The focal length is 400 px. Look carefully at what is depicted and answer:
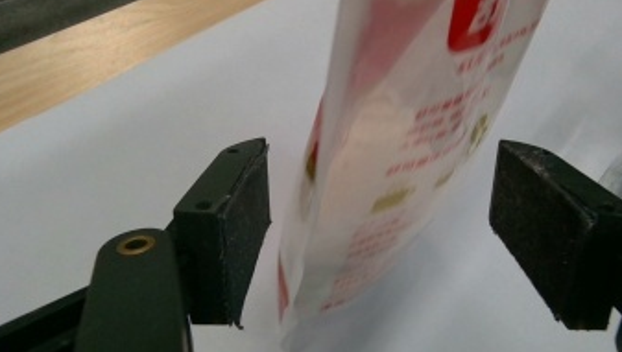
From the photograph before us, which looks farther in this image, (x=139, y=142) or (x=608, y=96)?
(x=608, y=96)

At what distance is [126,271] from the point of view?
0.215 feet

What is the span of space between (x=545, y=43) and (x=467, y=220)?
20.8 centimetres

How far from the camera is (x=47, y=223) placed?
0.212 m

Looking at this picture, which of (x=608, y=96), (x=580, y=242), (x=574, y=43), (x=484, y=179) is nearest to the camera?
(x=580, y=242)

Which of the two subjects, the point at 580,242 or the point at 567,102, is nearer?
the point at 580,242

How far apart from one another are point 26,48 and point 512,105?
354 millimetres

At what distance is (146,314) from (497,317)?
0.666 feet

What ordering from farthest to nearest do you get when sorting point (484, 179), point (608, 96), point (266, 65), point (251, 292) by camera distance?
point (608, 96) → point (266, 65) → point (484, 179) → point (251, 292)

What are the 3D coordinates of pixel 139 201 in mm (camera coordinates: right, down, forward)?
(-91, 14, 222)

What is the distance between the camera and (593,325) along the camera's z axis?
0.241 feet

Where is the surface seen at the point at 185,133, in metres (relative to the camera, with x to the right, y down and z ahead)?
(-0.075, -0.026, 0.248)

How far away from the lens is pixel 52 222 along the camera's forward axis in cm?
21.2

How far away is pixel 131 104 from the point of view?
256 millimetres

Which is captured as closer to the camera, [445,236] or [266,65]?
[445,236]

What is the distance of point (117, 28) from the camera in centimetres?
31.4

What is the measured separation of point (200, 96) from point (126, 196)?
7.9cm

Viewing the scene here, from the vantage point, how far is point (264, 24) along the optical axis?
307mm

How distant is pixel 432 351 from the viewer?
197mm

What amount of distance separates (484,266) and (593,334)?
6.7cm

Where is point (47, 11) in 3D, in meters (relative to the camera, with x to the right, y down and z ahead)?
(-0.801, -0.502, 1.261)

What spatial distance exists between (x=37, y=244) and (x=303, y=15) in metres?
0.233

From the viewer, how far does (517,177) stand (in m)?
0.090
